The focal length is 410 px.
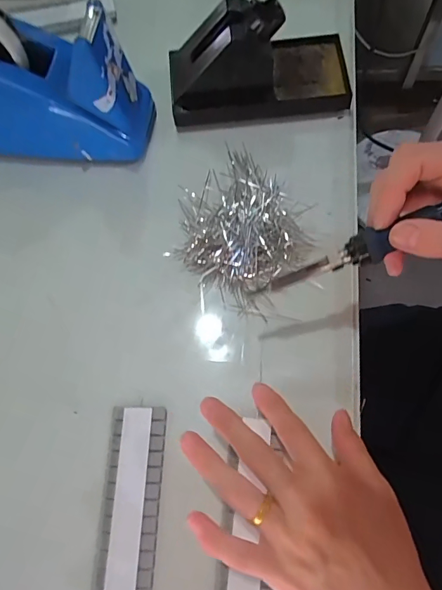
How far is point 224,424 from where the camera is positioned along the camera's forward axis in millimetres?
253

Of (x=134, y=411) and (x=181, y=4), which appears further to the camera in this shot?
(x=181, y=4)

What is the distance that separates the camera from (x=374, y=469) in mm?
248

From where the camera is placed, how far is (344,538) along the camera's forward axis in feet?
0.693

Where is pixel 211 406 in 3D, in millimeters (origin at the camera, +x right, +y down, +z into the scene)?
(-5, 72, 260)

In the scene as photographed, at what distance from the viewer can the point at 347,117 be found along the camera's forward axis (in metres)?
0.382

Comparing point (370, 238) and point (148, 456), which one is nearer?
point (370, 238)

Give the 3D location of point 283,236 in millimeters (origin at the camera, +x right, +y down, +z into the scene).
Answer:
(52, -46, 339)

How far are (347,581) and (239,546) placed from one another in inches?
2.31

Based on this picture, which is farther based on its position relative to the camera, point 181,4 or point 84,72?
point 181,4

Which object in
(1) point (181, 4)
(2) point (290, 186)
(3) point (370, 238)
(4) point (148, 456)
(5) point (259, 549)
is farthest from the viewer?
(1) point (181, 4)

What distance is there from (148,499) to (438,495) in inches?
10.65

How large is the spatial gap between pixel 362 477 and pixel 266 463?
60 mm

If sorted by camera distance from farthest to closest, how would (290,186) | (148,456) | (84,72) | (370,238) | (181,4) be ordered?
(181,4) > (290,186) > (84,72) > (148,456) > (370,238)

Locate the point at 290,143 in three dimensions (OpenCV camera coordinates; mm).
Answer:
(64, -134, 377)

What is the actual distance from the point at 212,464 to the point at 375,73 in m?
1.360

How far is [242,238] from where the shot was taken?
1.110 feet

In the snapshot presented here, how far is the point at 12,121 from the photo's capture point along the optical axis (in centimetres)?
36.0

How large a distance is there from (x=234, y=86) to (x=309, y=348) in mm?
234

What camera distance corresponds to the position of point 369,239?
25.1cm

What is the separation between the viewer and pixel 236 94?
1.228 feet

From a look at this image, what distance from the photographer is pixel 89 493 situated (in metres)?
0.400

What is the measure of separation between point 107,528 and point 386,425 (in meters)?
0.272
